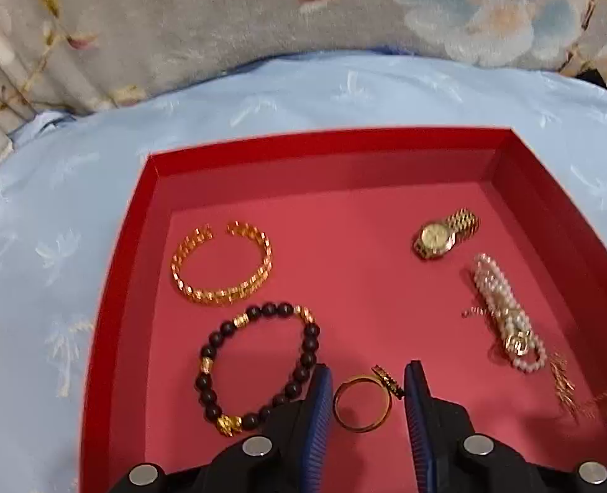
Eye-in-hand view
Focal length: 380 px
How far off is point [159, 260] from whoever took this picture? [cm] 21.9 cm, roughly.
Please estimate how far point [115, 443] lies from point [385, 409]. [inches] Best guess: 4.6 in.
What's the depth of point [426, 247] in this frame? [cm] 20.8 cm.
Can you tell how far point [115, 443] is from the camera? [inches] 4.9 in.
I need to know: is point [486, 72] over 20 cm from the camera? yes
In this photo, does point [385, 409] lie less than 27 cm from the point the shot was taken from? yes
